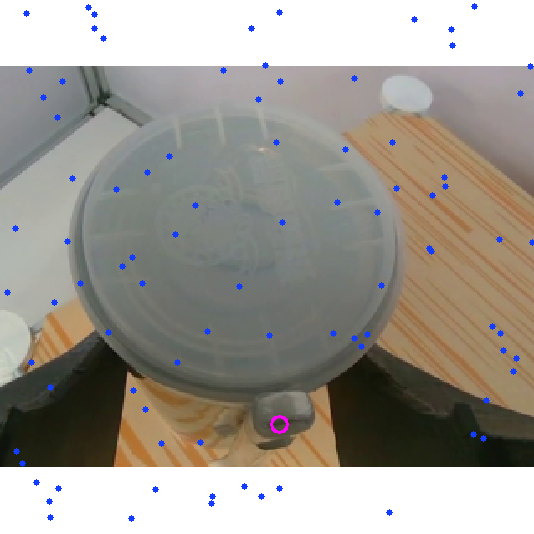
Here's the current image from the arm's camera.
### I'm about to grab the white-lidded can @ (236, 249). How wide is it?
My estimate is 6.4 cm.

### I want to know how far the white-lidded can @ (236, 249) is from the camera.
It's roughly 8.7 cm from the lens.

